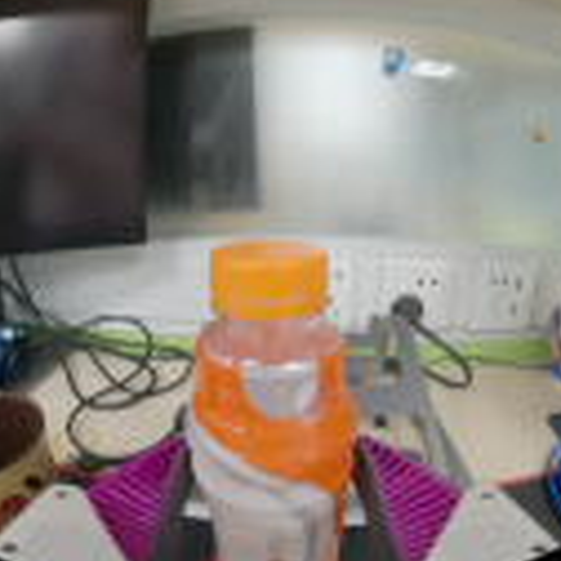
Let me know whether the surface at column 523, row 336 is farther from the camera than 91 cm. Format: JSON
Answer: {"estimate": false}
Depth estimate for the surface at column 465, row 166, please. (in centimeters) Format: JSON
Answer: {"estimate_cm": 39.8}
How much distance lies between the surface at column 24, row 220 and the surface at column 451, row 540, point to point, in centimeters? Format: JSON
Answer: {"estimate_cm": 44.4}
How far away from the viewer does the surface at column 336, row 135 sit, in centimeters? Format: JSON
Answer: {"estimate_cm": 40.4}
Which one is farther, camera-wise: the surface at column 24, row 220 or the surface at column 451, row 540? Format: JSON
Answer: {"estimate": "surface at column 24, row 220"}
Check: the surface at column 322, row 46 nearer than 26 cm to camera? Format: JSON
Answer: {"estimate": false}
